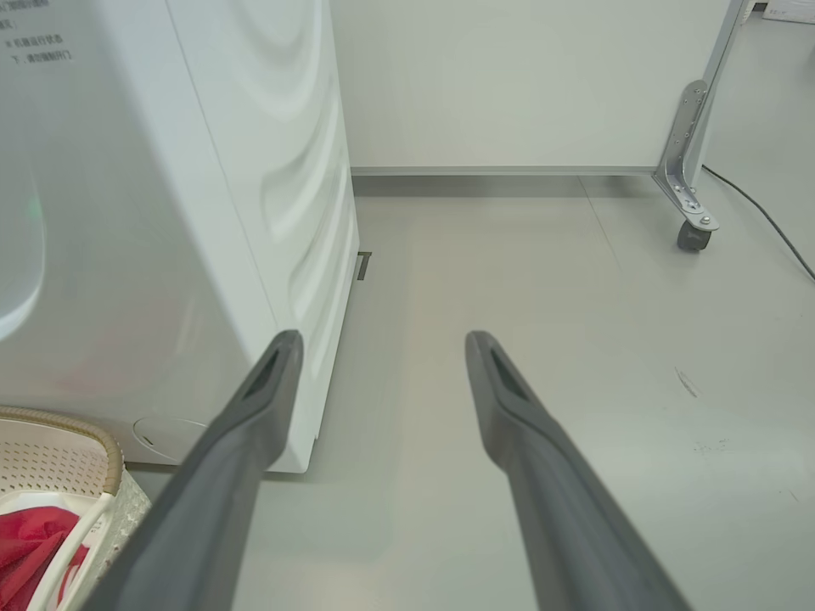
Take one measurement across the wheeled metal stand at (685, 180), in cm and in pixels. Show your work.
Actual span ≈ 26.4 cm
Endpoints: (680, 102), (690, 250)
Span in the image = √((690 - 680)² + (250 - 102)²) = 148 px
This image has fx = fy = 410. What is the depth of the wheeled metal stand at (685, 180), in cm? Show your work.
Depth = focal length × actual span / span in the image = 410 × 26.4 / 148 = 73.1 cm
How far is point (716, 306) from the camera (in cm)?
62.9
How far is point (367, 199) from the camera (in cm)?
97.0
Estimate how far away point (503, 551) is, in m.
0.419
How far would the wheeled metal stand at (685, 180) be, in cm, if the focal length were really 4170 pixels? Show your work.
Depth = focal length × actual span / span in the image = 4170 × 26.4 / 148 = 743.8 cm
